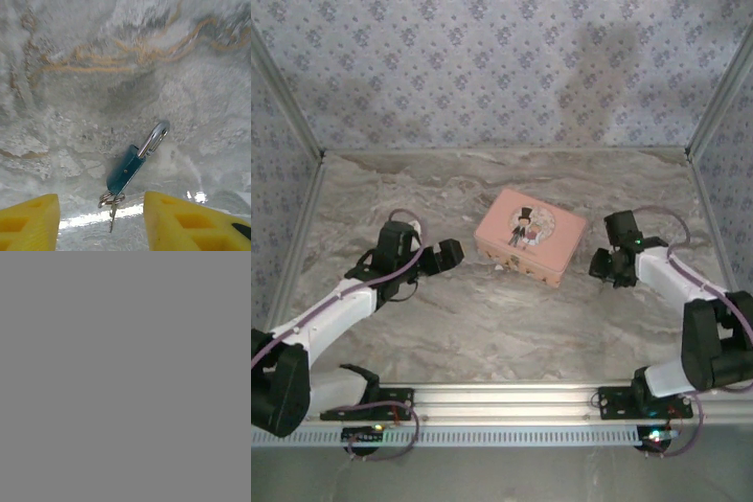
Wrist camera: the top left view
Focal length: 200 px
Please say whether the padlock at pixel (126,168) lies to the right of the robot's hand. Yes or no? Yes.
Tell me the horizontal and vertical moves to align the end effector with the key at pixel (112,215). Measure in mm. 8 millimetres right; 42 millimetres down.
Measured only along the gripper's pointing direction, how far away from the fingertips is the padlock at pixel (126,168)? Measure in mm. Approx. 27 millimetres.
